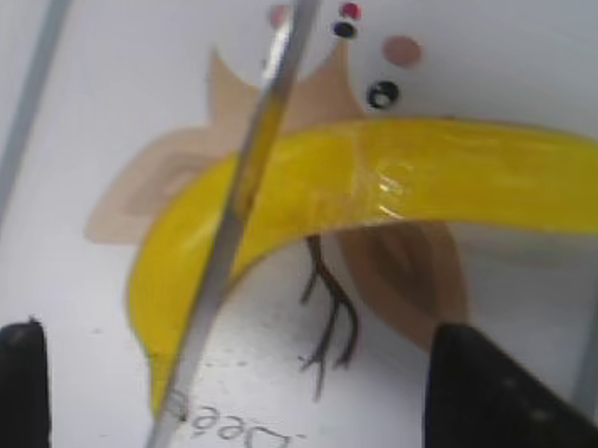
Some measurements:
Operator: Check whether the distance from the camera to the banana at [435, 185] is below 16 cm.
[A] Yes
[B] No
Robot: B
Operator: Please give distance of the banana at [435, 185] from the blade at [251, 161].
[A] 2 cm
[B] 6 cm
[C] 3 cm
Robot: B
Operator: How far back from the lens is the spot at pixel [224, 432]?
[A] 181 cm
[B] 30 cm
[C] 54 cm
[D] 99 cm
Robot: B
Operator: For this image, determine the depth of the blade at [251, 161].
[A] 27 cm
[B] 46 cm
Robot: A
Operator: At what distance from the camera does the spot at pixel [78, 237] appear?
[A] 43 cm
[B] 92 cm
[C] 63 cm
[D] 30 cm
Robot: D
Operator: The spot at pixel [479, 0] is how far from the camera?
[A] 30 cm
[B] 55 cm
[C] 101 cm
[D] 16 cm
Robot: A
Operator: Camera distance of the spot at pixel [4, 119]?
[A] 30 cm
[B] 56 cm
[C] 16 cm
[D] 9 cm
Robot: A
